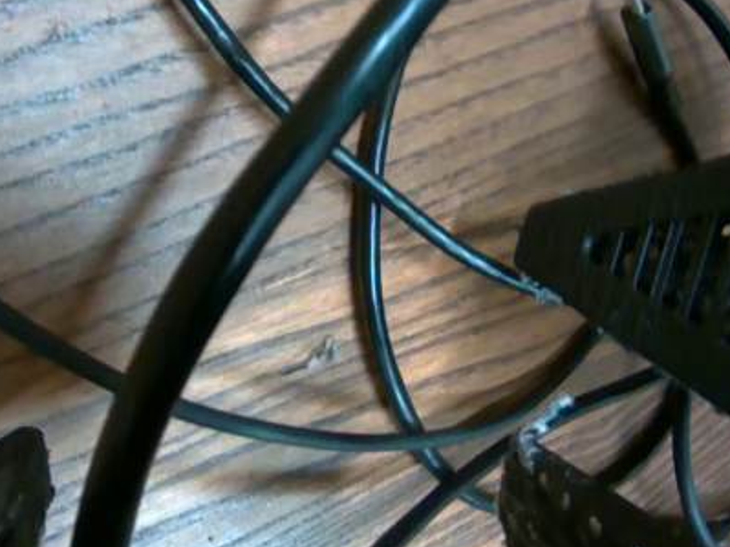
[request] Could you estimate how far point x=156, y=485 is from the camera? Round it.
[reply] Roughly 5 in.
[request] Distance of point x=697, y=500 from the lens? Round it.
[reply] Approximately 8 in.
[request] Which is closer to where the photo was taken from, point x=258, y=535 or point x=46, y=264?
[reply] Point x=46, y=264 is closest.
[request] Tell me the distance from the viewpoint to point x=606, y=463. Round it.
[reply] Looks like 8 in.
